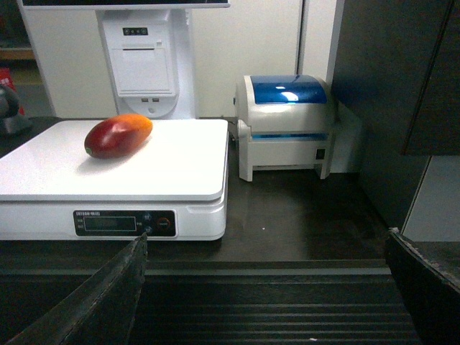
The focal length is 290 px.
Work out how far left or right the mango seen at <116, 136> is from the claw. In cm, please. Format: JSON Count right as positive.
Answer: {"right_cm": -18.7}
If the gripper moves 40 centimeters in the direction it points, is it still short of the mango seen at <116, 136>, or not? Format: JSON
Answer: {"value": false}
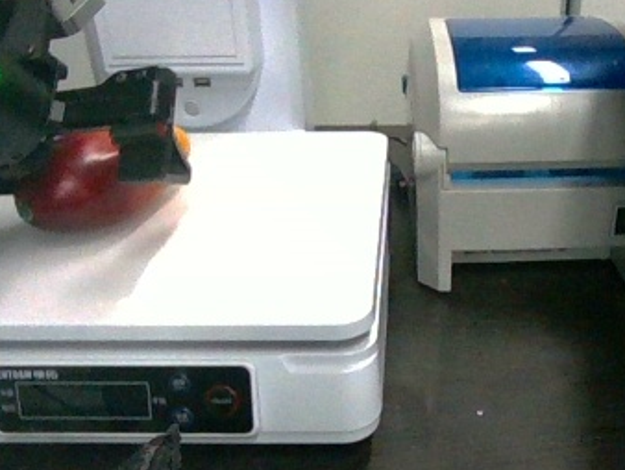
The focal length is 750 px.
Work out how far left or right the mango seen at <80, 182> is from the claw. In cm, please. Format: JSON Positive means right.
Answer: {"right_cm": -19.5}
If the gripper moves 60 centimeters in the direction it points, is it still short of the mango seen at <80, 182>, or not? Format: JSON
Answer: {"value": false}
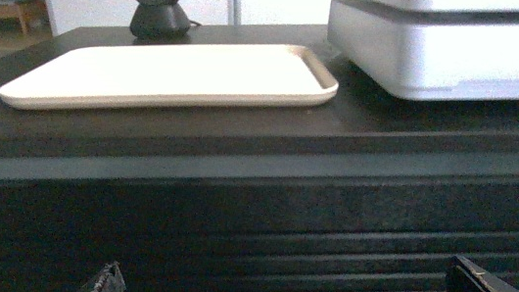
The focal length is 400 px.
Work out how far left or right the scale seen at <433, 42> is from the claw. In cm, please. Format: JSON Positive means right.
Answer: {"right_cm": 12.9}
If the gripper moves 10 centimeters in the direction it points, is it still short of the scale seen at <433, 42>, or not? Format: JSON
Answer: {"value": true}
